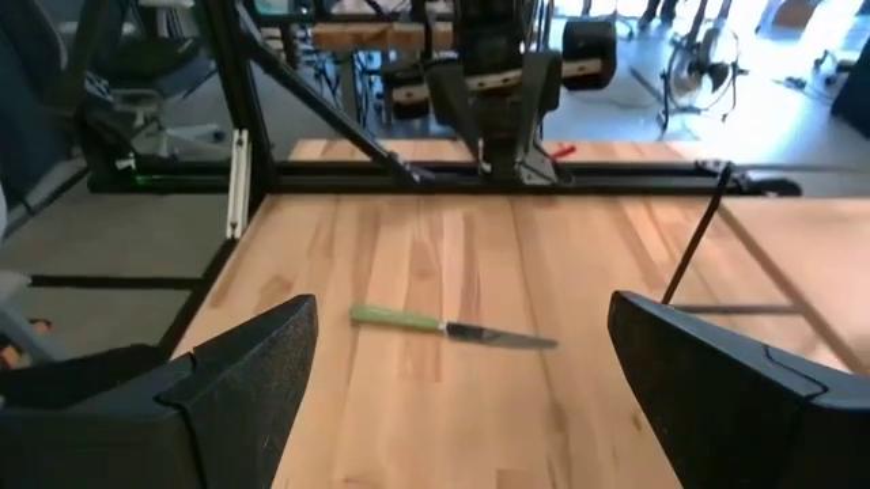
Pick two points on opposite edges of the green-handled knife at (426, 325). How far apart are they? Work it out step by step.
Actual span ≈ 21.3 cm
Edge pixels: (350, 311), (549, 348)
Apparent span = √((549 − 350)² + (348 − 311)²) = 202 px
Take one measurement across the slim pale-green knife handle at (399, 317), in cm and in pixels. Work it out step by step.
Actual span ≈ 9.7 cm
Edge pixels: (350, 311), (439, 323)
Apparent span = √((439 − 350)² + (323 − 311)²) = 90 px
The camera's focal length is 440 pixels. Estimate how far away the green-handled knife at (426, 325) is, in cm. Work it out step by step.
Depth = focal length × actual span / apparent span = 440 × 21.3 / 202 = 46.4 cm
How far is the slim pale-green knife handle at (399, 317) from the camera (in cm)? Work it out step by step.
Depth = focal length × actual span / apparent span = 440 × 9.7 / 90 = 47.4 cm
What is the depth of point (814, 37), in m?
3.474
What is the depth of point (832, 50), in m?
3.195
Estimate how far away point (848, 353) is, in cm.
26.7
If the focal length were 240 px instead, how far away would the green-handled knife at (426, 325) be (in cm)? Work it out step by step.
Depth = focal length × actual span / apparent span = 240 × 21.3 / 202 = 25.3 cm
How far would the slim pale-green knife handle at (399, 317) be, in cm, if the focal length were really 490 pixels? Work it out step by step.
Depth = focal length × actual span / apparent span = 490 × 9.7 / 90 = 52.8 cm
